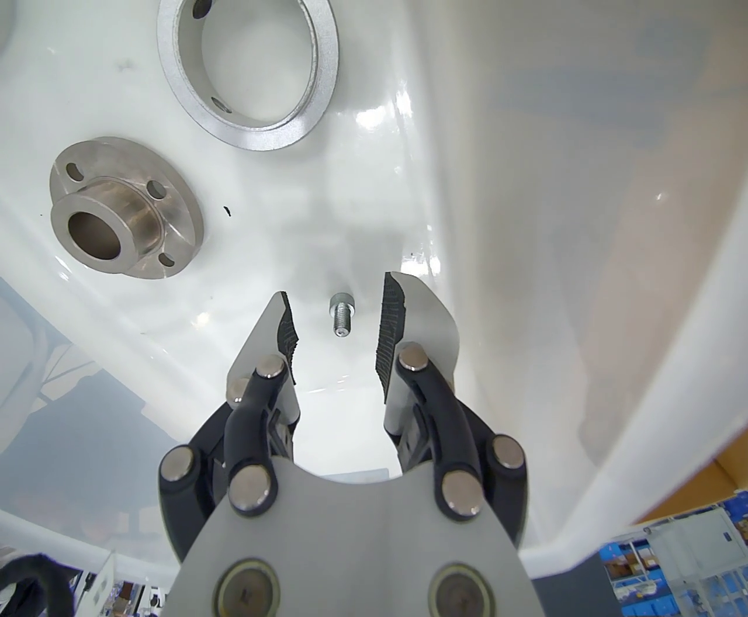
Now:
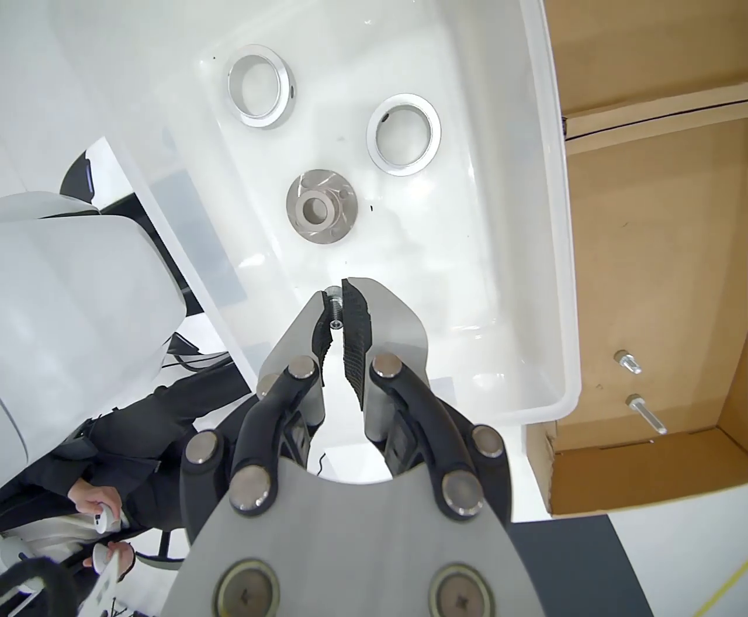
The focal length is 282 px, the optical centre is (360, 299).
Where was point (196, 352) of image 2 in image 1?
hidden
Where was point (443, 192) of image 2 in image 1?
[365, 176]
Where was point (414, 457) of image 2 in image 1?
on the gripper
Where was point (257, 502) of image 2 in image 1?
on the gripper
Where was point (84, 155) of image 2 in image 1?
out of view
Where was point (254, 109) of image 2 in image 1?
out of view
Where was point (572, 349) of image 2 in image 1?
[589, 534]
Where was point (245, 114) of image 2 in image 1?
out of view
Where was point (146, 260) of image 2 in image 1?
out of view
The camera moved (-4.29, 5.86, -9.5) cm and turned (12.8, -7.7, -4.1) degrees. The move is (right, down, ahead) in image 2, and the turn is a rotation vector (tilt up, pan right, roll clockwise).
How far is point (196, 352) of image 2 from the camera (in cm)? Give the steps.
In image 1: hidden, so can't triangulate
Estimated depth ≈ 78.2 cm
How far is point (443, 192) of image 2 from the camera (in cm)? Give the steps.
In image 1: (365, 176)
Lens distortion: small
Corrected for the turn = (365, 176) rotated by (-12.8, 7.7, 4.1) degrees = (408, 246)
Disparity in y = 246 − 192 = 54 px
Pixels from centre = 246 − 299 = -53 px
Depth = (focal length × move down − pixels from centre × move ahead) / disparity = (282 × 5.86 − (-53) × (-9.5)) / 54 = (1652.52 − 503.5) / 54 = 1149.02 / 54 = 21.3 cm
